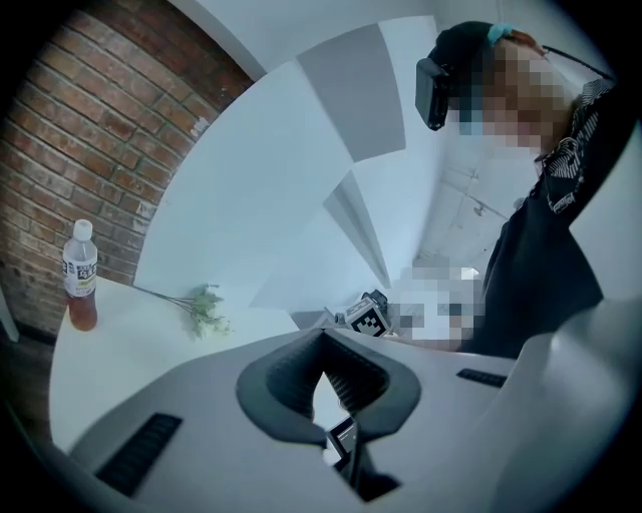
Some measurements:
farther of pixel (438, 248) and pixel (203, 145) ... pixel (438, 248)
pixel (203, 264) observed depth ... 365 millimeters
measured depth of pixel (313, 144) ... 367 millimeters
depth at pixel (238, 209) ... 357 millimeters
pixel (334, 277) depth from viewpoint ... 1034 millimeters
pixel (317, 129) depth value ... 340 millimeters
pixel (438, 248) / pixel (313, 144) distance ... 3110 millimeters
